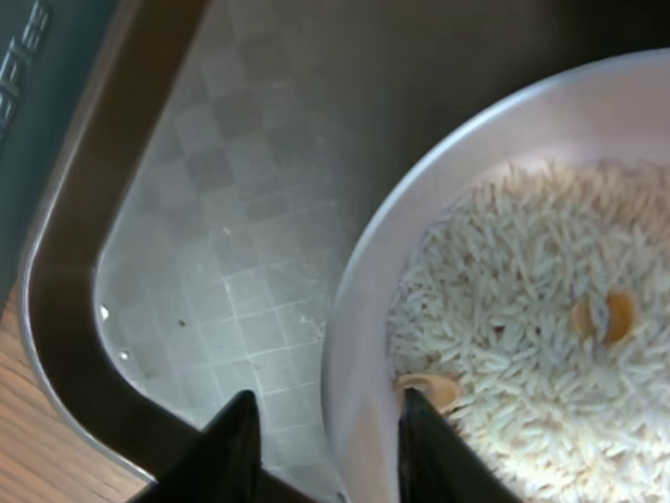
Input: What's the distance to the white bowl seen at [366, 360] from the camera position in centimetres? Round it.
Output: roughly 11 cm
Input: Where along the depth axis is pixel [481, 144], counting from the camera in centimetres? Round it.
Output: roughly 10 cm
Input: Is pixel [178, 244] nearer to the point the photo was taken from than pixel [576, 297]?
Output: no
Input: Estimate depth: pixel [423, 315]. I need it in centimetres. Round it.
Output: roughly 12 cm
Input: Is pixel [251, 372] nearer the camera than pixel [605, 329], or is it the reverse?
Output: pixel [605, 329]
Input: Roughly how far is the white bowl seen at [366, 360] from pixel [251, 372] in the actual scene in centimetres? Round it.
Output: roughly 5 cm
